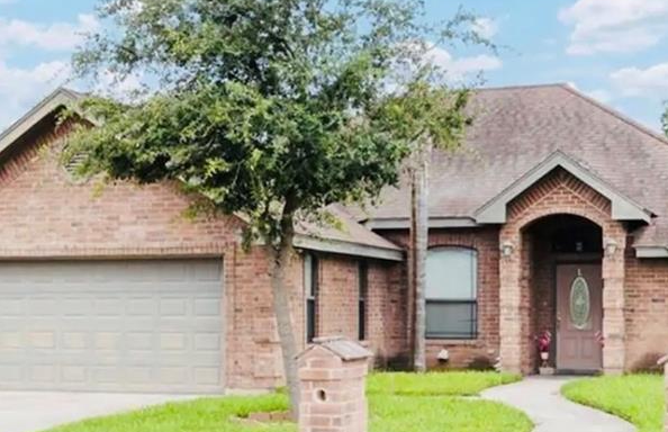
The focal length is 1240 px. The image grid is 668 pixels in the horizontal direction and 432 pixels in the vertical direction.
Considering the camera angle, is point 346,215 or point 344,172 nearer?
point 344,172

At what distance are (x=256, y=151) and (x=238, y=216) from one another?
4.23 metres

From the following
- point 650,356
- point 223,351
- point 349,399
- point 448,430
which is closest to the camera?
point 349,399

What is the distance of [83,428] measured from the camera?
519 inches

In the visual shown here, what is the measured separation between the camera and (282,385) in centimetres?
1743

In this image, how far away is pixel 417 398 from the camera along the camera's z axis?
1591cm

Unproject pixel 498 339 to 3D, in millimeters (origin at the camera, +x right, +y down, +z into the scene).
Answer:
(2924, 2183, 22008)

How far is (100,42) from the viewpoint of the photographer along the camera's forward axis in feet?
45.6

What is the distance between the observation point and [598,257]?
22135mm

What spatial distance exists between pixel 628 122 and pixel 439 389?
9.03 m

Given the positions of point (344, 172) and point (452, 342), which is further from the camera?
point (452, 342)

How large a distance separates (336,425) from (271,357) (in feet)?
27.1

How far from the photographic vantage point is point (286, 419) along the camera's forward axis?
1441 cm

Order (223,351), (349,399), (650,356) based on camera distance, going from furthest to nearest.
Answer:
(650,356)
(223,351)
(349,399)

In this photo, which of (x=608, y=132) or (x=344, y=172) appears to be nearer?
(x=344, y=172)

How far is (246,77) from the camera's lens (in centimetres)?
1372

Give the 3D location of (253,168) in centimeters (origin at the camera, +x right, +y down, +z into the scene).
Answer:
(-85, -51, 1311)

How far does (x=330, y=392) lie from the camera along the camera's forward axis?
9131 mm

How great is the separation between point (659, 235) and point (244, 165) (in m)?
9.69

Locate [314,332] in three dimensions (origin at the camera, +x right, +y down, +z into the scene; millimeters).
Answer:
(-296, 1762, 18910)

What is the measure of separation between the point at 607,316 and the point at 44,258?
30.1 ft

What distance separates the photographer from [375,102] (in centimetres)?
1378

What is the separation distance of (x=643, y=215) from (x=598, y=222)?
2.65ft
